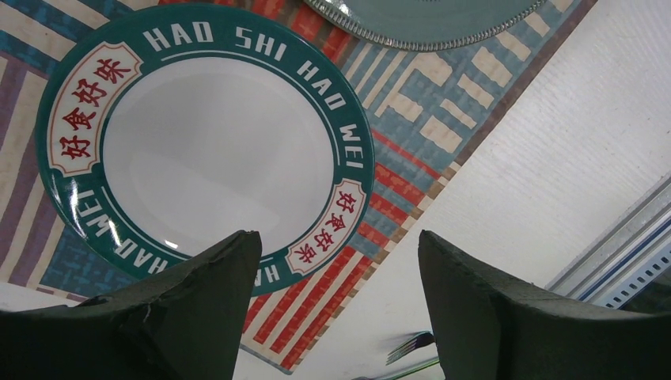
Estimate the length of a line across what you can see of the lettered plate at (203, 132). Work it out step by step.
Real span ≈ 19.5 cm
Opposite edges: (37, 122), (373, 169)
Span in pixels = √((373 - 37)² + (169 - 122)²) = 339 px
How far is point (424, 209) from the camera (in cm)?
27.4
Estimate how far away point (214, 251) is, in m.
0.111
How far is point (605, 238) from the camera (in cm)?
34.9
